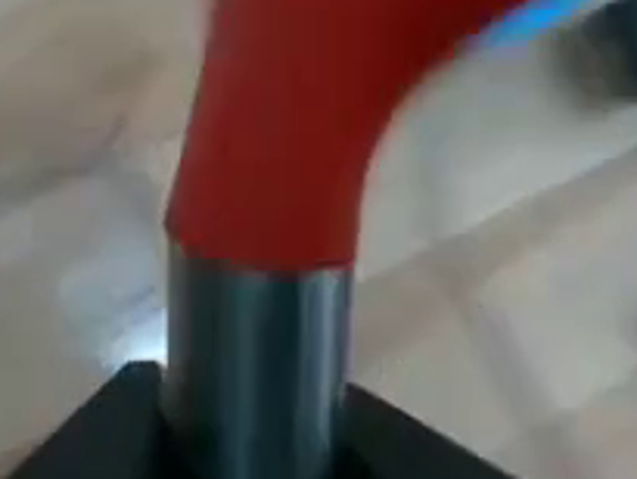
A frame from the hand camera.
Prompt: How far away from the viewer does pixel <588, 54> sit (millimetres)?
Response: 280 mm

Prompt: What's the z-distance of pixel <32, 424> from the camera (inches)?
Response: 9.0 in

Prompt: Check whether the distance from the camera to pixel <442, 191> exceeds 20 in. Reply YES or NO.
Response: NO

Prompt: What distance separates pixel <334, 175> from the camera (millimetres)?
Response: 81 mm

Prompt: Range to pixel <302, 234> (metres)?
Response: 0.081 m

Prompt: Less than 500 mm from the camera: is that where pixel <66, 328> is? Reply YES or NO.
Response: YES

